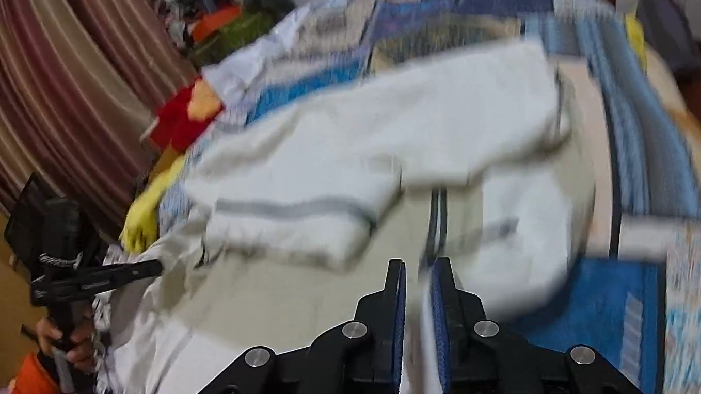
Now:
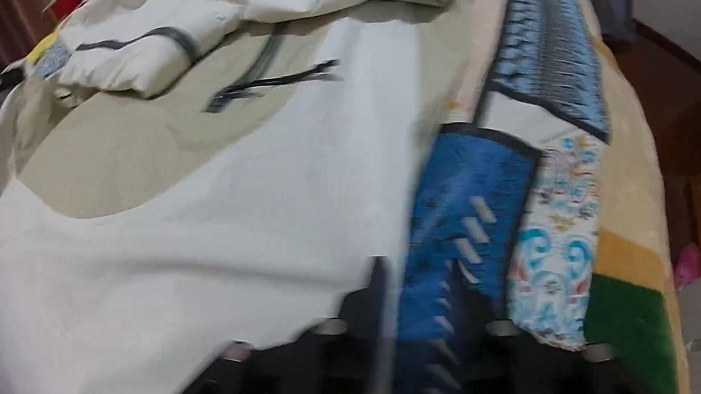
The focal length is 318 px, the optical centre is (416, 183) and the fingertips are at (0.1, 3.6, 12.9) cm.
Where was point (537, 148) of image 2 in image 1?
[661, 251]
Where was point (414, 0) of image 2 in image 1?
[546, 148]
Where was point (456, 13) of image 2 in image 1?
[574, 145]
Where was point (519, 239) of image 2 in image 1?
[664, 322]
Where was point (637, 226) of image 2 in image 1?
out of view
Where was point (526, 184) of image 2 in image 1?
[659, 282]
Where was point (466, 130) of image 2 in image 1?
[610, 257]
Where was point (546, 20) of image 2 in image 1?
[640, 124]
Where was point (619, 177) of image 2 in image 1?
out of view
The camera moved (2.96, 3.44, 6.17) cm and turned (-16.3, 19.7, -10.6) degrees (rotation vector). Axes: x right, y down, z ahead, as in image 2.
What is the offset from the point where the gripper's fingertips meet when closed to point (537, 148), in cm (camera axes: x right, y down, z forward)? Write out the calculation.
In image 1: (661, 251)
Lens distortion: too large to triangulate
Depth: about 16.1 cm
Right of the camera: about 6.5 cm
Down from the camera: about -1.9 cm
Offset = (right, down, depth) - fingertips = (6.5, -1.9, 16.1) - (0.1, 3.6, 12.9) = (6.4, -5.5, 3.2) cm
Between the fingers? no
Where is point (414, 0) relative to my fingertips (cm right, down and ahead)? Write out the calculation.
In image 1: (546, 148)
Lens distortion: too large to triangulate
Depth: about 19.1 cm
Right of the camera: about -0.1 cm
Down from the camera: about -12.5 cm
Offset = (right, down, depth) - fingertips = (-0.1, -12.5, 19.1) - (0.1, 3.6, 12.9) = (-0.2, -16.1, 6.2) cm
Between the fingers? no
